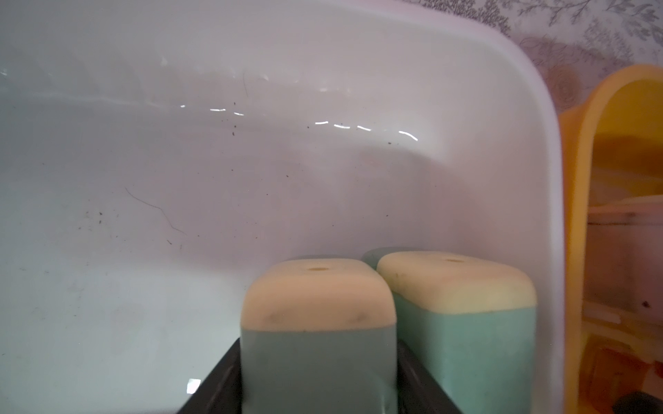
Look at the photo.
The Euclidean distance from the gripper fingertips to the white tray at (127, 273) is 12.2 cm.
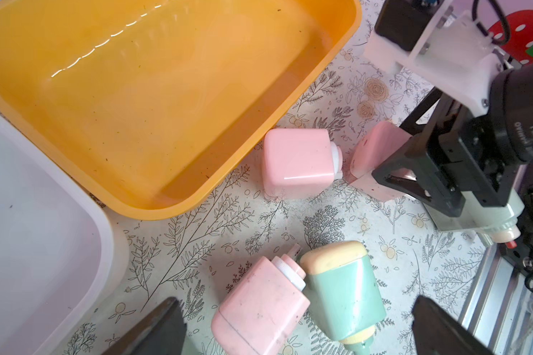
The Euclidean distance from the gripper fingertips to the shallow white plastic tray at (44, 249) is 27.5 cm.
